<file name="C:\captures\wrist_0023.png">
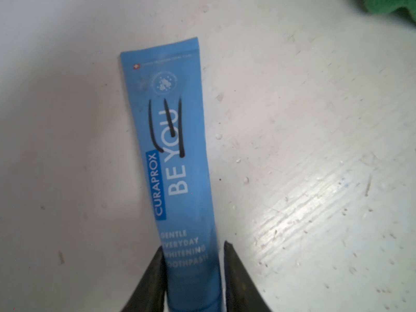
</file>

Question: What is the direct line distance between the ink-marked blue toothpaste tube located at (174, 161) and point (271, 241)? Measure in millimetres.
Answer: 70 millimetres

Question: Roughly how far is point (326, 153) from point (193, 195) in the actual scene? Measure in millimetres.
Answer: 75 millimetres

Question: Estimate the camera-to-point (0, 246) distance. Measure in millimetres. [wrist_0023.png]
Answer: 105 millimetres

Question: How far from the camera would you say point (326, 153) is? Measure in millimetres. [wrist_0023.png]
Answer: 101 millimetres

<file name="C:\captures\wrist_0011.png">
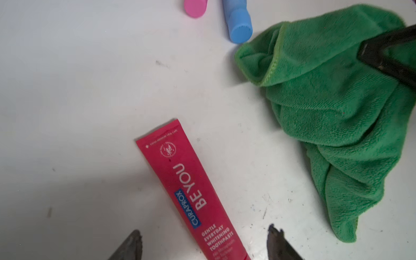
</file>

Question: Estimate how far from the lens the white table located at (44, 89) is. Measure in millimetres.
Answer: 167 millimetres

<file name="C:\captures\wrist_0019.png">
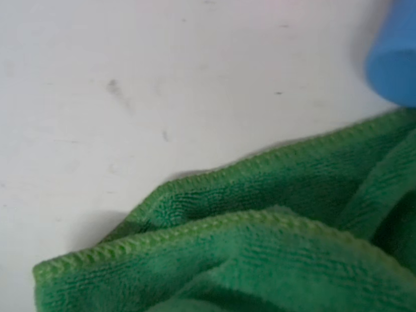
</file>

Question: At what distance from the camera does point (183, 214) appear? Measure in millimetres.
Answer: 109 millimetres

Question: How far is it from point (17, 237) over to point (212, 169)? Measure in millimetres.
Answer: 79 millimetres

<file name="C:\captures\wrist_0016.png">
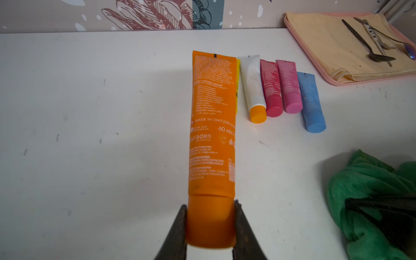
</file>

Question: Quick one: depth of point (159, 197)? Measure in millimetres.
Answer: 204 millimetres

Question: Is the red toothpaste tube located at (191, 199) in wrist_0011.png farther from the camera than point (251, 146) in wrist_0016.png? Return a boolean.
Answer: False

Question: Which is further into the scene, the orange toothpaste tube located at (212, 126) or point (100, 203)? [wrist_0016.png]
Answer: Point (100, 203)

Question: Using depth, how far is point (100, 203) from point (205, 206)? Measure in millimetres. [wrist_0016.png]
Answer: 188 millimetres

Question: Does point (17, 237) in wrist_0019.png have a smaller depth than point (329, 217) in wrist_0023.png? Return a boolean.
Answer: False

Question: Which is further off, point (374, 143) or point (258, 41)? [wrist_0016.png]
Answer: Point (258, 41)

